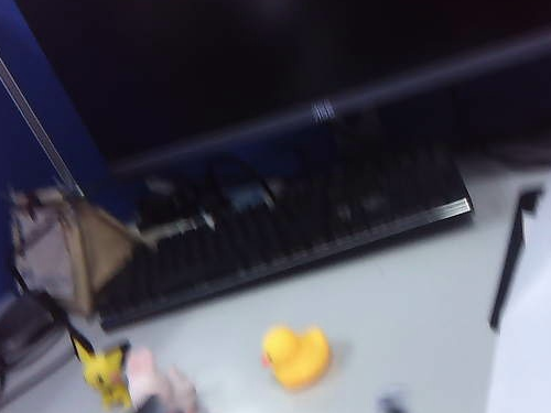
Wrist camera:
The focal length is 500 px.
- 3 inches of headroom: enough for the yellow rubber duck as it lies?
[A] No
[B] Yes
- B
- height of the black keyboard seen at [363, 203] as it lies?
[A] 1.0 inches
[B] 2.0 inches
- B
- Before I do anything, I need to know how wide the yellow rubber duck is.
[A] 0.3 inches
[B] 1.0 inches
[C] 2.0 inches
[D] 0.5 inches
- C
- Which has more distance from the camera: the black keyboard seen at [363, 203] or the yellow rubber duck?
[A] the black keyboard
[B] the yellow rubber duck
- A
